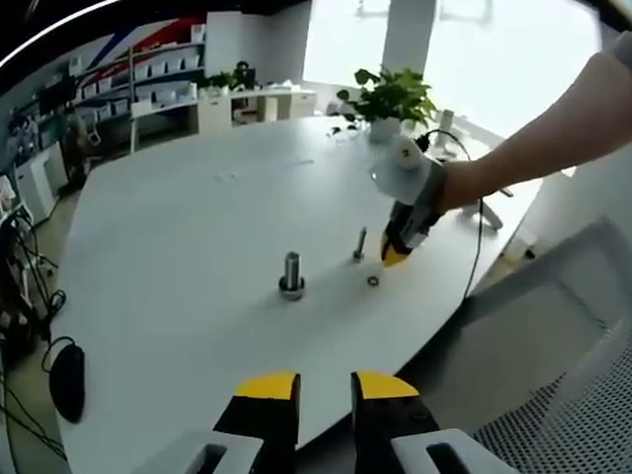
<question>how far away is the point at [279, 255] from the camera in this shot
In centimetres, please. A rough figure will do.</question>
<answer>around 41 centimetres</answer>
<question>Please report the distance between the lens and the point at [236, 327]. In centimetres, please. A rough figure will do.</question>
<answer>around 30 centimetres</answer>
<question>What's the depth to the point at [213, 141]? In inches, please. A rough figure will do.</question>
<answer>around 36 inches</answer>
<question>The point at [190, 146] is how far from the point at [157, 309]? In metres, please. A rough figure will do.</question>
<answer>around 0.80 metres</answer>
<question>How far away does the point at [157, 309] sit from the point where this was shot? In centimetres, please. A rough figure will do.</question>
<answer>around 30 centimetres</answer>
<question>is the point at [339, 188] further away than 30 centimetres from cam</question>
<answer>yes</answer>
